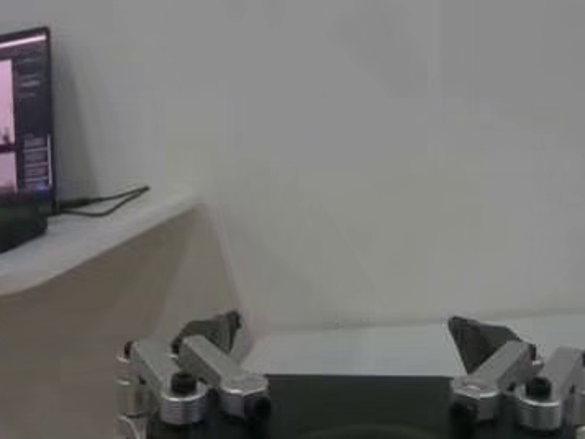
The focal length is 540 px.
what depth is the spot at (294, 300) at 74.8 cm.
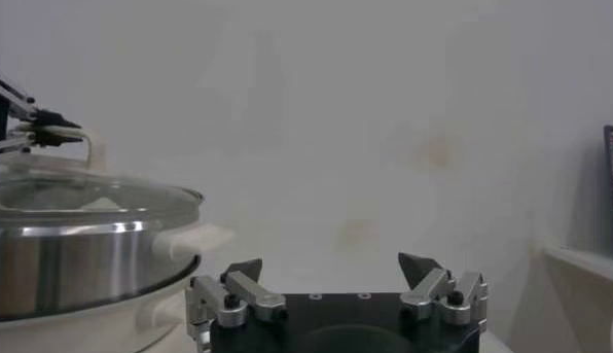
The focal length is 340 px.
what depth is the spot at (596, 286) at 68.9 cm.
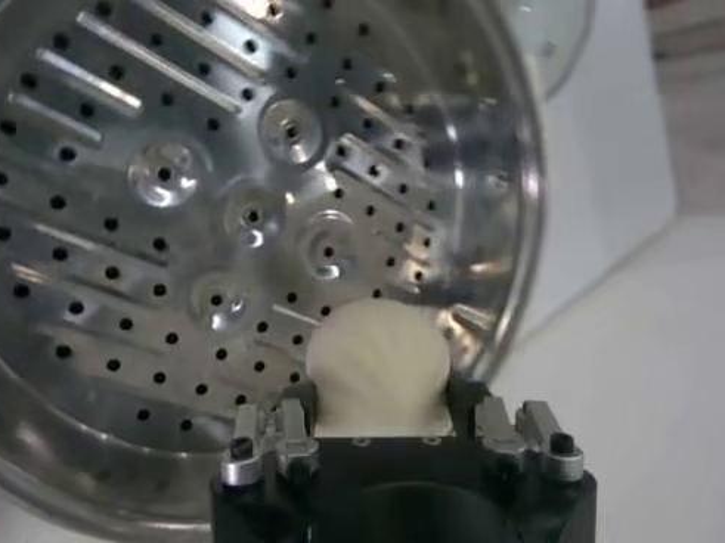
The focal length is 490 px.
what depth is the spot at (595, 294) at 62.1 cm.
